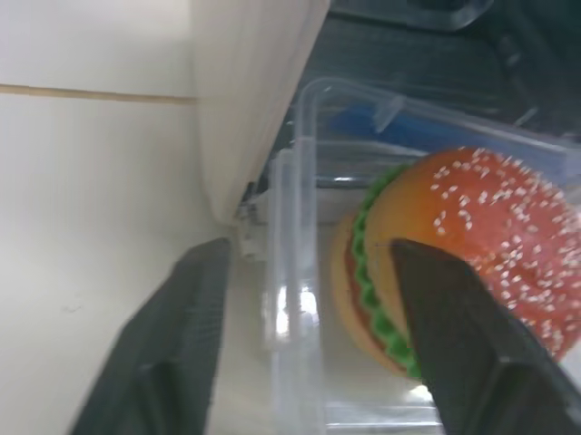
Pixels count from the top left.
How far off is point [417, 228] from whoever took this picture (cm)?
12 cm

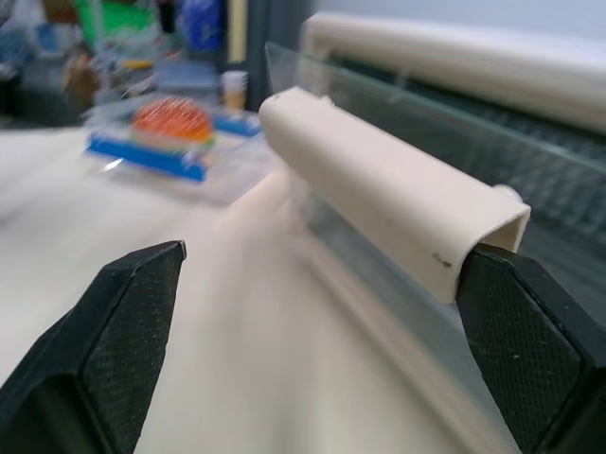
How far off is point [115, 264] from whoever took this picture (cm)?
8 cm

